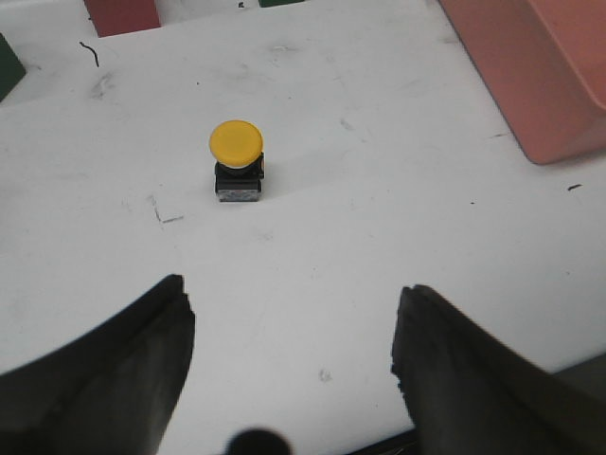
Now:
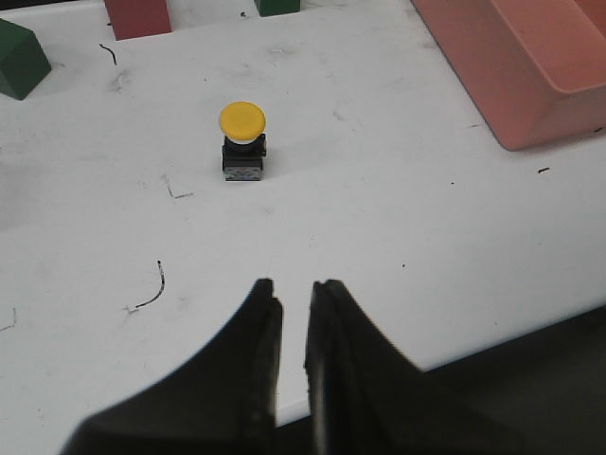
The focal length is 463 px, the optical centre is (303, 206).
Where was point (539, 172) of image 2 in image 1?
[569, 189]
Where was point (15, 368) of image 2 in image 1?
out of view
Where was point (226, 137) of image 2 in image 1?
[218, 162]
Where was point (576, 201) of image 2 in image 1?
out of view
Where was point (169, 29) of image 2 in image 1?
[158, 24]
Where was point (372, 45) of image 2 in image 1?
[385, 41]
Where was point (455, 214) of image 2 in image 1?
[476, 240]
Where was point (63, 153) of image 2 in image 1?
[39, 170]
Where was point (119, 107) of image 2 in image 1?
[102, 116]
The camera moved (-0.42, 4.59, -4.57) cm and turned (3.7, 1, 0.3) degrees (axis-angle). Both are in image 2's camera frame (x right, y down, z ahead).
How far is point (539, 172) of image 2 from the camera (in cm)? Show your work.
In image 1: (569, 189)
Lens distortion: small
Without the rotation = (569, 189) rotated by (-3.7, -1, -0.3) degrees = (558, 218)
Shift in y = 218 - 172 = 46 px
Pixels from centre = 218 - 206 = 12 px
Depth = (focal length * move down - pixels from centre * move ahead) / shift = (463 * 4.59 - 12 * (-4.57)) / 46 = (2125.17 - (-54.84)) / 46 = 2180.01 / 46 = 47.4 cm
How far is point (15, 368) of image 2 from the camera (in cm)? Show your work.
In image 1: out of view, so can't triangulate
Depth by eye ~ 33.8 cm
